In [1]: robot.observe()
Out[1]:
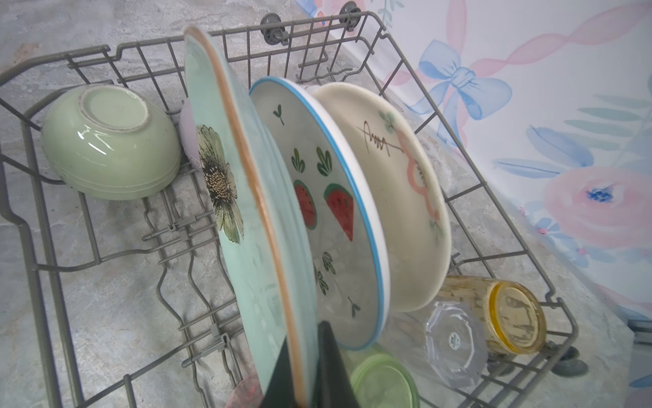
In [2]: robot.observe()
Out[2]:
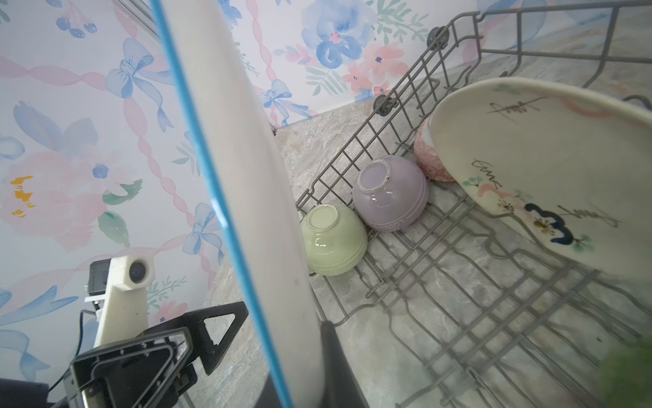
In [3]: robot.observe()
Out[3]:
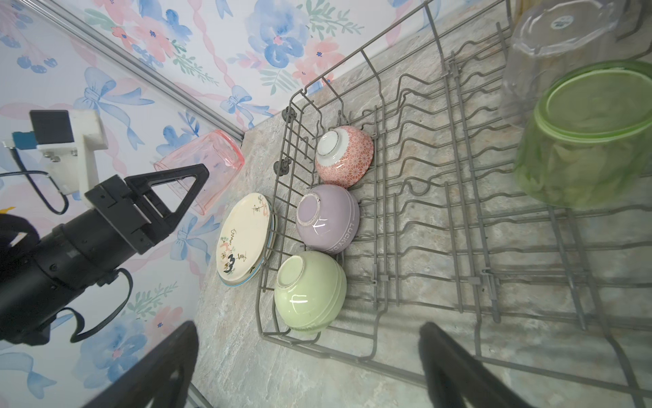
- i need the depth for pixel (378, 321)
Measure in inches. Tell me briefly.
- Its depth is about 11in.
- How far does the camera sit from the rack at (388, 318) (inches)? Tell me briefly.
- That's 12in.
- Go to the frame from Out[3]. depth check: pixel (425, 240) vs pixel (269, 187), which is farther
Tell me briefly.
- Looks like pixel (269, 187).
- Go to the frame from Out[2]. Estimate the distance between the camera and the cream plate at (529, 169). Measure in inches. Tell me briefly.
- Depth: 8in.
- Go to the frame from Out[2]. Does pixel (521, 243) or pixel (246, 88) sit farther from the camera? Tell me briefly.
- It's pixel (521, 243).
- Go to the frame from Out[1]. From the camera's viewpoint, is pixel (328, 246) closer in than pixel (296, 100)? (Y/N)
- N
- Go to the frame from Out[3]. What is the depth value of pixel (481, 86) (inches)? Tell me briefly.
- 12in, roughly.
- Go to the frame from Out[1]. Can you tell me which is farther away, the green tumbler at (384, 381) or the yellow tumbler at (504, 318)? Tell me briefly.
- The yellow tumbler, by depth.
